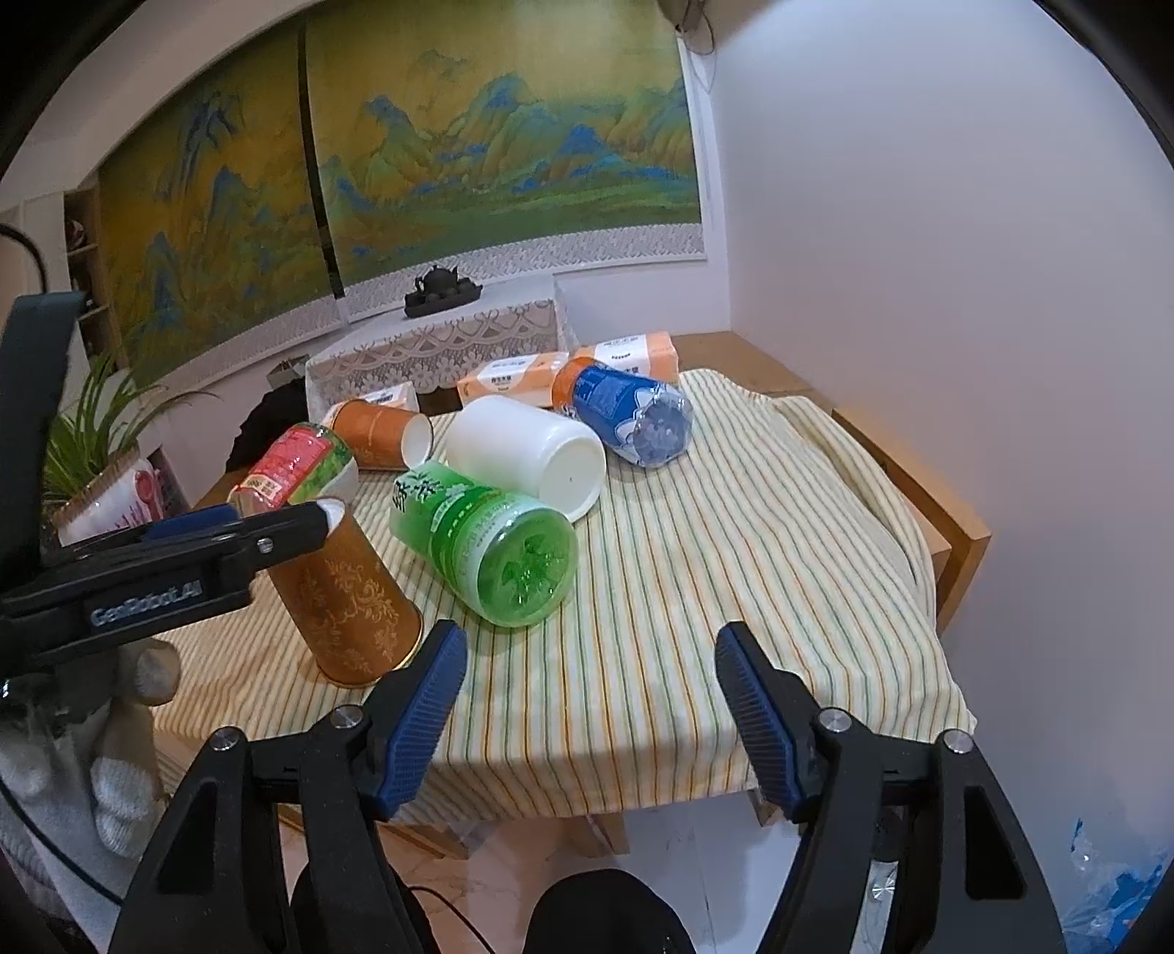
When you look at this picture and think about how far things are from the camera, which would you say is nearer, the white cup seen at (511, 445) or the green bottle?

green bottle

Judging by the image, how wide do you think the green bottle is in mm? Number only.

55

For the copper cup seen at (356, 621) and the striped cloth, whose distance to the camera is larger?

striped cloth

